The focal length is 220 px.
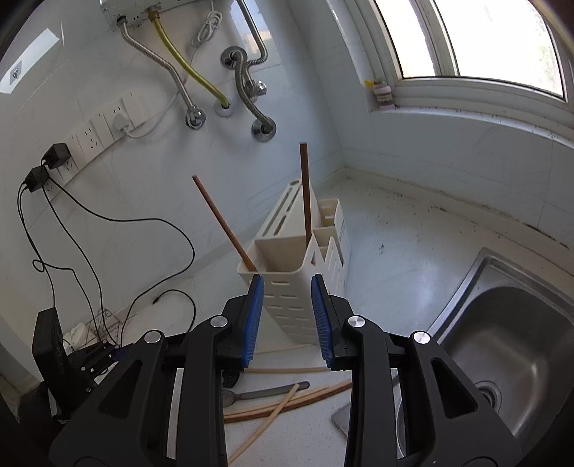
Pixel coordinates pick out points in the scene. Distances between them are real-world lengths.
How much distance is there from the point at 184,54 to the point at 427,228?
656 millimetres

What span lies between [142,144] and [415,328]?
0.620 meters

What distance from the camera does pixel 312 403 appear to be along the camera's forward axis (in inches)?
8.67

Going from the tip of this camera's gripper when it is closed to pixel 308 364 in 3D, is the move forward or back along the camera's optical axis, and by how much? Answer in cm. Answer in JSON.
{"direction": "forward", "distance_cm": 14.4}

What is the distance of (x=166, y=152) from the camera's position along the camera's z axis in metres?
0.429

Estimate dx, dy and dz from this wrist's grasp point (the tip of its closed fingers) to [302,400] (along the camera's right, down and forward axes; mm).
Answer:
(22, 194, 98)

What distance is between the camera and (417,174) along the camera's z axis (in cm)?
44.8

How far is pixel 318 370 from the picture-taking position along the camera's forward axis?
0.855ft

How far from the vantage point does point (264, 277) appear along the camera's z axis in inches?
8.55

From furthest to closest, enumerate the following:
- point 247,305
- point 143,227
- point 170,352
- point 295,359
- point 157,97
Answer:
point 143,227 → point 157,97 → point 295,359 → point 247,305 → point 170,352

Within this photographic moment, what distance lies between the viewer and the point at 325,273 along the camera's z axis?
259mm

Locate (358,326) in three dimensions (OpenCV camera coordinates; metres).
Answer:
(0.026, 0.036, 0.072)

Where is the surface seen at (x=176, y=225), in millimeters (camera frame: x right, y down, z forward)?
(-271, -5, 501)

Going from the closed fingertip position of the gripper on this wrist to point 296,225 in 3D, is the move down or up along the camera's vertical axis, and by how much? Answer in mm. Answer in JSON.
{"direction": "up", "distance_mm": 38}

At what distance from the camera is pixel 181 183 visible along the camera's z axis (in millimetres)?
472

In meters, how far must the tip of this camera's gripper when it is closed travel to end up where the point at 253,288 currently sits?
0.031

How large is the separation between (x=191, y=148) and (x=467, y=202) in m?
0.623

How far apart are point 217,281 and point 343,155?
52.1 cm

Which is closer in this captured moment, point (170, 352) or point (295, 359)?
point (170, 352)

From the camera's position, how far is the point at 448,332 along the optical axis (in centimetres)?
22.7

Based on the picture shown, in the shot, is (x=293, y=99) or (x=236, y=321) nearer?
(x=236, y=321)

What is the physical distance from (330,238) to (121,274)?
1.766 feet

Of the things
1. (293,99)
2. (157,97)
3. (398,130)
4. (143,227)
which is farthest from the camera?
(293,99)

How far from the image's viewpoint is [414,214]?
1.432 feet

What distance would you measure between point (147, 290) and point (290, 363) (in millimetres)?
456

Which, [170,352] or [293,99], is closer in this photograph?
[170,352]

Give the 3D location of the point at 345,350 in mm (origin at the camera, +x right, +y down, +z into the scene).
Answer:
(20, 42, 66)
